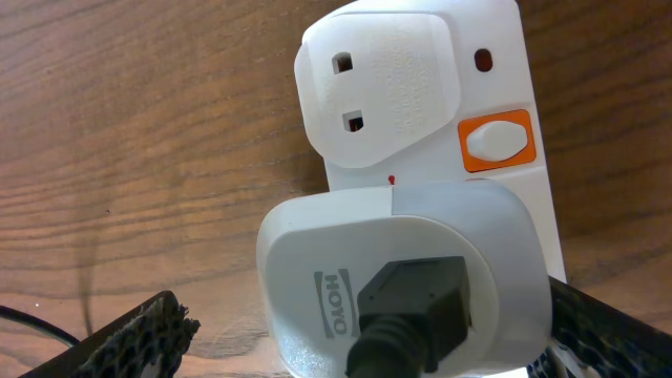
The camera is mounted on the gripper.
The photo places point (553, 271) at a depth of 0.099 m.
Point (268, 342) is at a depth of 0.150 m.
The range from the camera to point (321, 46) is 0.103 m.
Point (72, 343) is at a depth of 0.177 m.
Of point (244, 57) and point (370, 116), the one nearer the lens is point (370, 116).
